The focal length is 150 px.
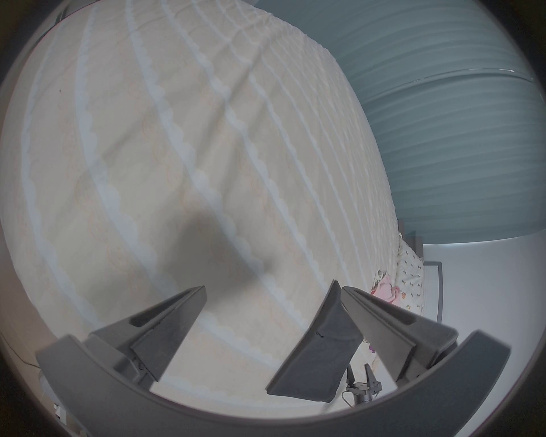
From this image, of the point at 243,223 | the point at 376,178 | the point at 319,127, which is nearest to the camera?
the point at 243,223

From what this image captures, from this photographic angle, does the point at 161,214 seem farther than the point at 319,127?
No

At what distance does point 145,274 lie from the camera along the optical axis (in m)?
0.09

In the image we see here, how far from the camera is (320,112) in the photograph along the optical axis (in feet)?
1.00

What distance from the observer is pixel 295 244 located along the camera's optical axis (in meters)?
0.20

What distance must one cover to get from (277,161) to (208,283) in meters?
0.17

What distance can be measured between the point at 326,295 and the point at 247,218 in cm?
21.6

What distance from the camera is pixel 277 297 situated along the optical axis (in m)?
0.18

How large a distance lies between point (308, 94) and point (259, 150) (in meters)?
0.25

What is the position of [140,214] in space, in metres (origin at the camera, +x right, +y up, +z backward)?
(-0.105, 0.003, -0.094)

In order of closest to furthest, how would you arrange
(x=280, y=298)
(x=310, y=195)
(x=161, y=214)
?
(x=161, y=214) < (x=280, y=298) < (x=310, y=195)

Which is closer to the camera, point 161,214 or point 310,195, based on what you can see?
point 161,214

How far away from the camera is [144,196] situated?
0.10 m

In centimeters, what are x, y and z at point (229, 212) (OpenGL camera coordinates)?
(-4.3, 0.6, -14.7)

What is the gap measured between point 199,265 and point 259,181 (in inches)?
4.45

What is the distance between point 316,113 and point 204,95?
0.26 meters

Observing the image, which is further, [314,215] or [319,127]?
[319,127]

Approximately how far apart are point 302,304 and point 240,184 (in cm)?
19.6

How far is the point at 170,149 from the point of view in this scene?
0.11 metres

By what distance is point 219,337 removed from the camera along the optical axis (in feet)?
0.40

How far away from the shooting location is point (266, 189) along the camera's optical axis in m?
0.18

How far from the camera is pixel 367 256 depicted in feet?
1.37

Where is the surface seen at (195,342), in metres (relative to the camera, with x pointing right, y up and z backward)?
(-0.074, -0.120, -0.106)
